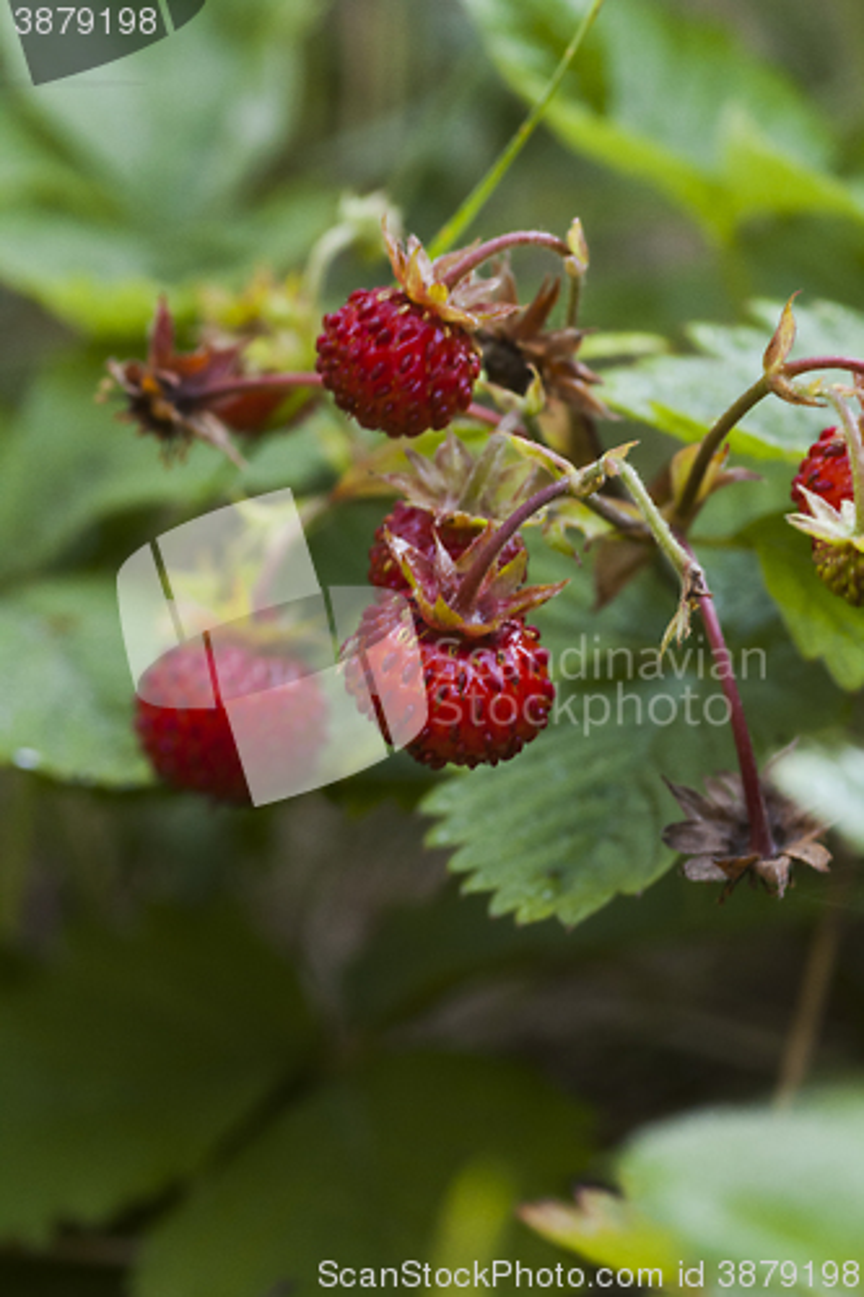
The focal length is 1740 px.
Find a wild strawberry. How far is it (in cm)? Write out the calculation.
Pixel: (457, 654)
Endpoints: (442, 548), (463, 763)
Span in pixels = √((463 − 442)² + (763 − 548)²) = 216 px
Physical span ≈ 1.4 cm
Depth = focal length × physical span / span in pixels = 1740 × 1.4 / 216 = 11.3 cm
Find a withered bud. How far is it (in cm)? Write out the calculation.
Pixel: (730, 836)
Endpoints: (668, 826), (828, 854)
Span in pixels = √((828 − 668)² + (854 − 826)²) = 162 px
Physical span ≈ 1.1 cm
Depth = focal length × physical span / span in pixels = 1740 × 1.1 / 162 = 11.8 cm
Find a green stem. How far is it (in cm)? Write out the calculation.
Pixel: (717, 442)
Endpoints: (675, 512), (764, 374)
Span in pixels = √((764 − 675)² + (512 − 374)²) = 164 px
Physical span ≈ 1.1 cm
Depth = focal length × physical span / span in pixels = 1740 × 1.1 / 164 = 11.7 cm
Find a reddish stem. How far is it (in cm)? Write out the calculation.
Pixel: (738, 730)
Endpoints: (681, 538), (769, 859)
Span in pixels = √((769 − 681)² + (859 − 538)²) = 333 px
Physical span ≈ 2.1 cm
Depth = focal length × physical span / span in pixels = 1740 × 2.1 / 333 = 11.0 cm
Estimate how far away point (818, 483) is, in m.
0.115
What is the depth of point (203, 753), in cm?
13.9
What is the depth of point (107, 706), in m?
0.165
